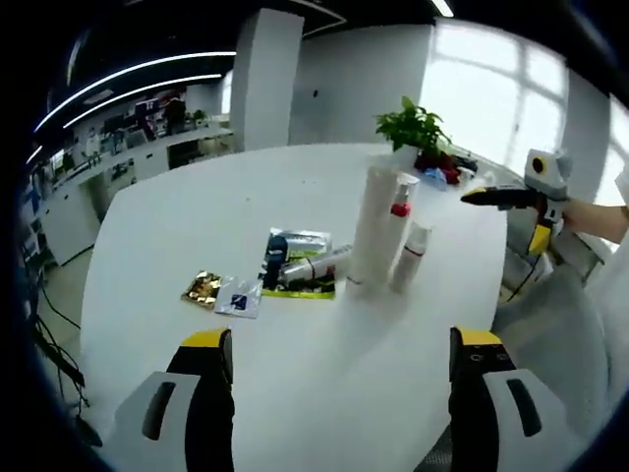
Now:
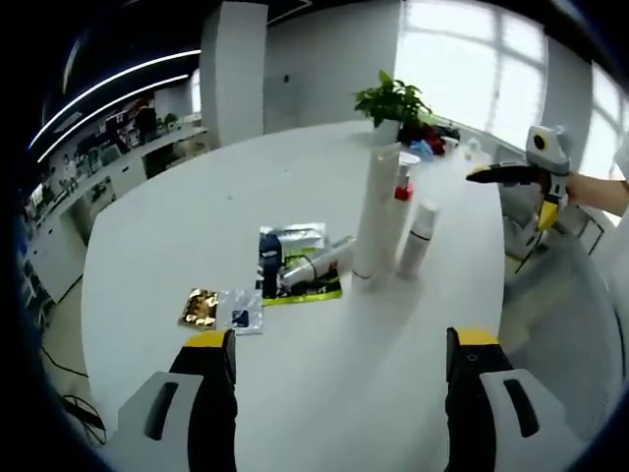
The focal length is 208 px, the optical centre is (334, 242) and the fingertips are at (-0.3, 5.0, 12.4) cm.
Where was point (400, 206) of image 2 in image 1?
[396, 222]
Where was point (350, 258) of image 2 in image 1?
[347, 265]
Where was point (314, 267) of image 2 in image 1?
[313, 268]
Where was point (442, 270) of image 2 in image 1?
[434, 287]
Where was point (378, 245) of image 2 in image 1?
[372, 254]
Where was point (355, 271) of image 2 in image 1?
[349, 277]
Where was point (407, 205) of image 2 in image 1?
[404, 221]
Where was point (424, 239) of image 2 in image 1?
[416, 254]
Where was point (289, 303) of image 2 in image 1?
[285, 296]
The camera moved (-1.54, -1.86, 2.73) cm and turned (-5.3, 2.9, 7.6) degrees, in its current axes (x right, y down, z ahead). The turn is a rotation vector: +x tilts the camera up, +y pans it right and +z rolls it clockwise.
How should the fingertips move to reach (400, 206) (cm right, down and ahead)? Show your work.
Same point in image 1: (396, 222)
Lens distortion: small
Corrected for the turn = (396, 222) rotated by (5.3, -2.9, -7.6) degrees = (381, 195)
Shift in x = 381 - 400 = -19 px
Pixels from centre = 381 - 334 = 47 px
Depth = (focal length * move right - pixels from centre * move ahead) / shift = (208 * (-1.54) - 47 * 2.73) / (-19) = (-320.32 - 128.31) / (-19) = -448.63 / (-19) = 23.6 cm
Right of the camera ~ 7.9 cm
Down from the camera ~ -4.2 cm
Offset = (right, down, depth) - fingertips = (7.9, -4.2, 23.6) - (-0.3, 5.0, 12.4) = (8.2, -9.2, 11.2) cm
Between the fingers? no
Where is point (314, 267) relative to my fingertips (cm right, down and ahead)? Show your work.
Same point in image 1: (313, 268)
Lens distortion: small
Corrected for the turn = (313, 268) rotated by (5.3, -2.9, -7.6) degrees = (305, 252)
Shift in y = 252 - 267 = -15 px
Pixels from centre = 252 - 242 = 10 px
Depth = (focal length * move down - pixels from centre * move ahead) / shift = (208 * (-1.86) - 10 * 2.73) / (-15) = (-386.88 - 27.3) / (-15) = -414.18 / (-15) = 27.6 cm
Right of the camera = (x - centre x) * depth / focal length = (314 - 334) * 27.6 / 208 = -2.7 cm
Down from the camera = (y - centre y) * depth / focal length = (267 - 242) * 27.6 / 208 = 3.3 cm
Offset = (right, down, depth) - fingertips = (-2.7, 3.3, 27.6) - (-0.3, 5.0, 12.4) = (-2.4, -1.7, 15.2) cm
Between the fingers? no
